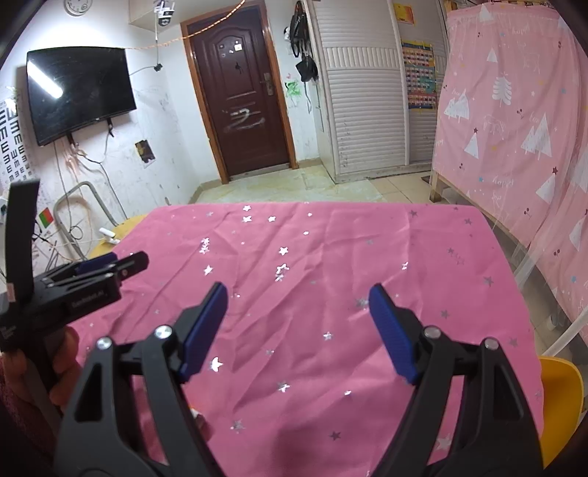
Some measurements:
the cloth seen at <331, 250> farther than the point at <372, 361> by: 100 mm
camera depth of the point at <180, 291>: 213 mm
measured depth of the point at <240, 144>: 2334 mm
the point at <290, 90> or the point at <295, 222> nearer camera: the point at <295, 222>
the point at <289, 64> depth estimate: 1827 mm
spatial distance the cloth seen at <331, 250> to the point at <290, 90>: 2305 mm
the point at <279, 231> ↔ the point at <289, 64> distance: 2300 mm
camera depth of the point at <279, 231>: 271 mm
